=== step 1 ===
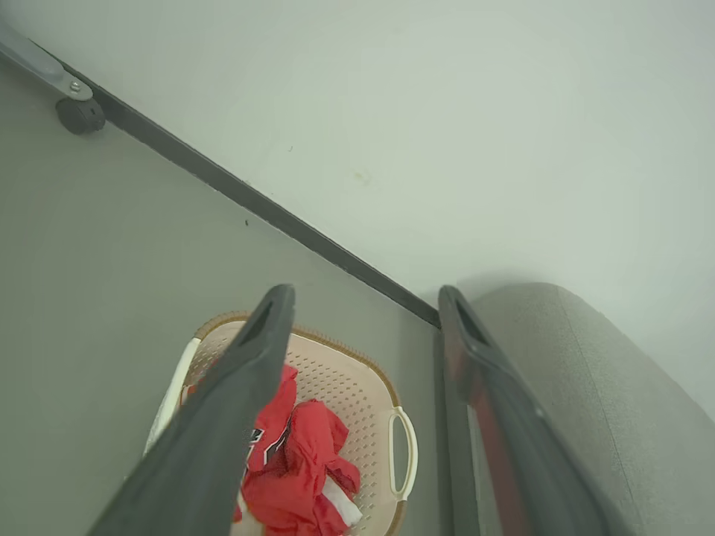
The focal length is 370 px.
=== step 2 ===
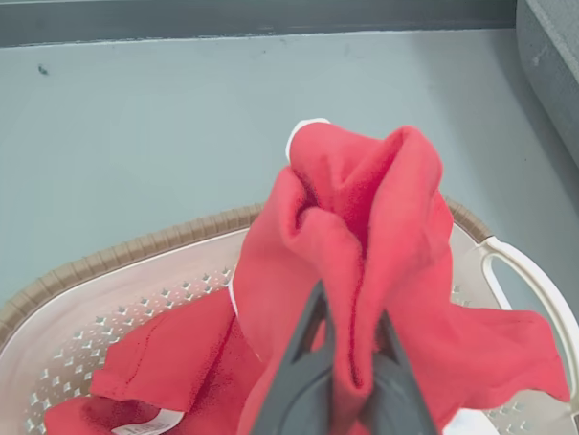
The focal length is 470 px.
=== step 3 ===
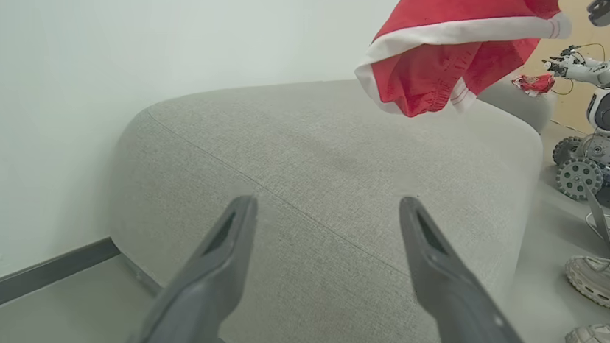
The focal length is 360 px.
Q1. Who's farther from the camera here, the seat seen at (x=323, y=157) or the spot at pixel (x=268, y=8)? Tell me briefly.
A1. The spot at pixel (x=268, y=8), I'd say.

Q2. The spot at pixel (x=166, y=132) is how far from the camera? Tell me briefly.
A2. Around 0.485 metres.

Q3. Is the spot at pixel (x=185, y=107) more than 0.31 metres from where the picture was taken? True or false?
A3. True.

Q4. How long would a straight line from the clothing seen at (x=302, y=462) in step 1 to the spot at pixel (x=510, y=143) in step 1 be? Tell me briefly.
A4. 0.564 metres

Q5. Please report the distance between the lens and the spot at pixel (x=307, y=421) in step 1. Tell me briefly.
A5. Maybe 0.432 metres.

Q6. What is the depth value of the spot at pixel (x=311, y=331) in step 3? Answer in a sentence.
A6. Its depth is about 0.369 metres.

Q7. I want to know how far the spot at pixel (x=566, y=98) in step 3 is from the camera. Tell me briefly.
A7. Approximately 1.857 metres.

